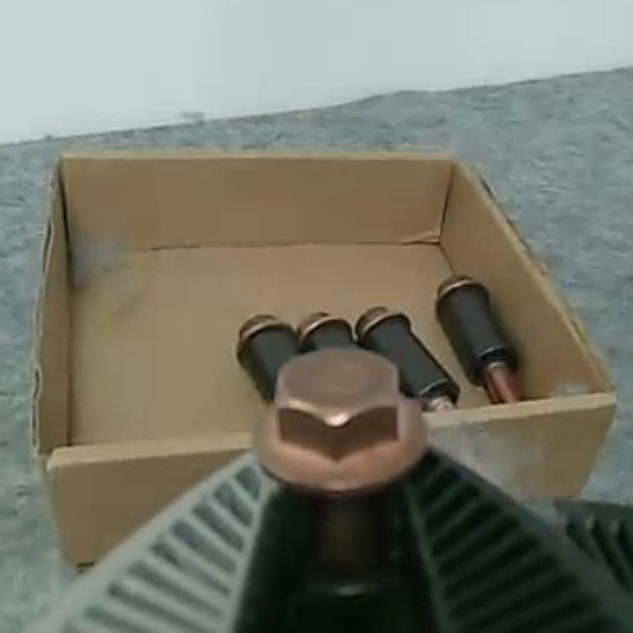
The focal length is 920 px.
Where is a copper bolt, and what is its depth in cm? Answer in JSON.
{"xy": [343, 433], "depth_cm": 10.5}
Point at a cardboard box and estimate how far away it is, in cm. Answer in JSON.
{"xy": [169, 248], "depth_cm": 35.0}
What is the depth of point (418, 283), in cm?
36.1
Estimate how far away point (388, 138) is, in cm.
47.6
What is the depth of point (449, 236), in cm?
37.3
